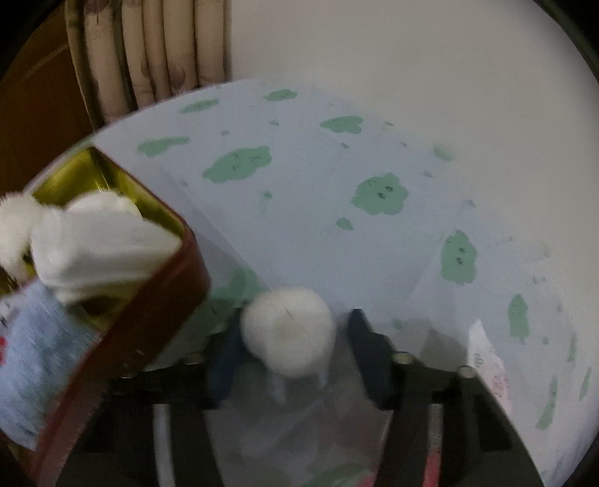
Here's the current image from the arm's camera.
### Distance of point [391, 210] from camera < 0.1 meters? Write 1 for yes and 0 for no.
0

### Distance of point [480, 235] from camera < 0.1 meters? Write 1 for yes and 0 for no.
0

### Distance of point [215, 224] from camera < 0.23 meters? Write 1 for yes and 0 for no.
1

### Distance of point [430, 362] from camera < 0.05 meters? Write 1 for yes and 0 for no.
0

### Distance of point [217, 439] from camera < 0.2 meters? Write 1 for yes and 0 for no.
1

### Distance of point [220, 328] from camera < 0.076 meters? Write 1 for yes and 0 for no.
0

